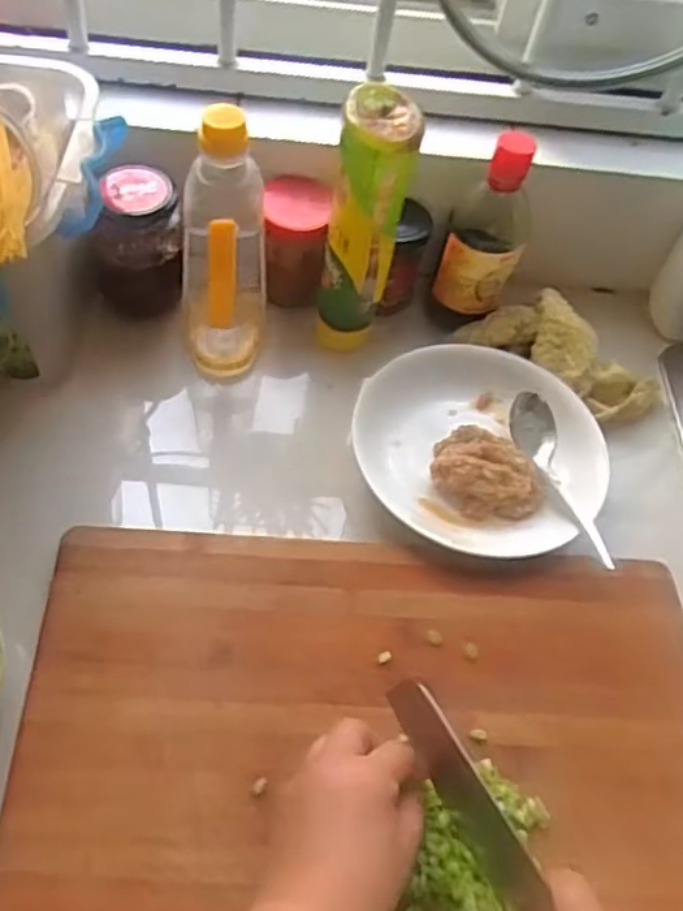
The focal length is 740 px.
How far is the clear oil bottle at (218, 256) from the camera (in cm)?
59.3
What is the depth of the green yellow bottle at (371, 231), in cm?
60.7
